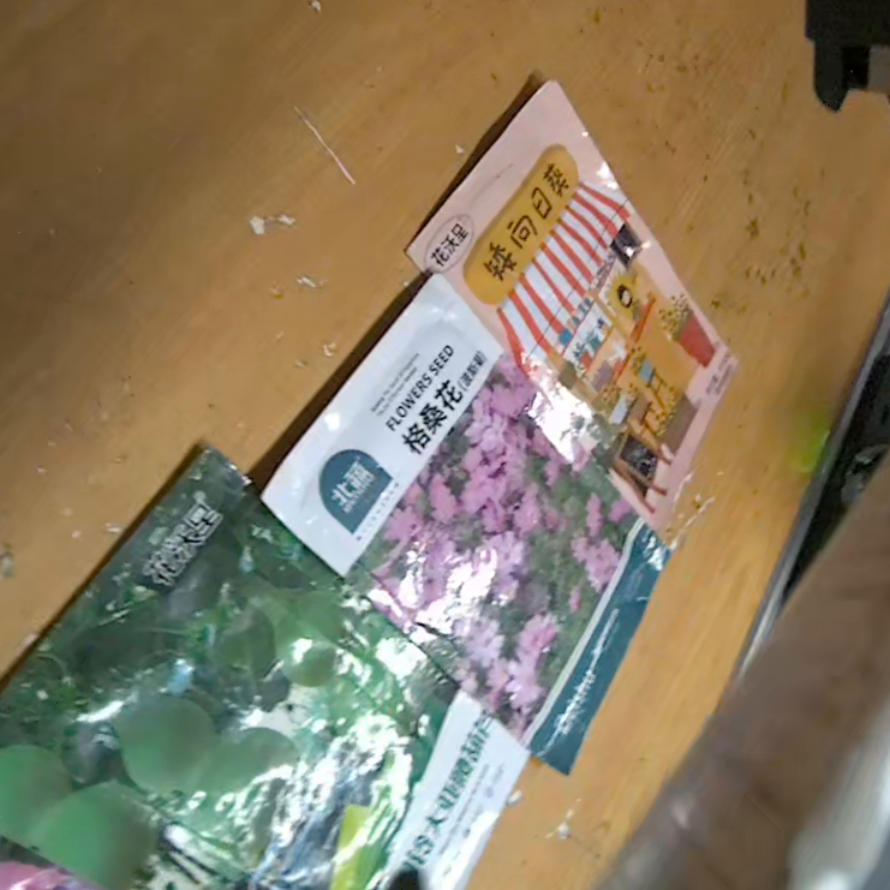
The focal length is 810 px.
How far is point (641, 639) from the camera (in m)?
0.391
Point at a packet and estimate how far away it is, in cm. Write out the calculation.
Position in the image: (494, 543)
Endpoints: (401, 629), (561, 455)
Apparent size = √((561 − 401)² + (629 − 455)²) = 236 px
Actual size ≈ 10.2 cm
Depth = focal length × actual size ÷ apparent size = 810 × 10.2 ÷ 236 = 35.0 cm
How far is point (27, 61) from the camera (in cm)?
24.4
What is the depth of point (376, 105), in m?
0.320
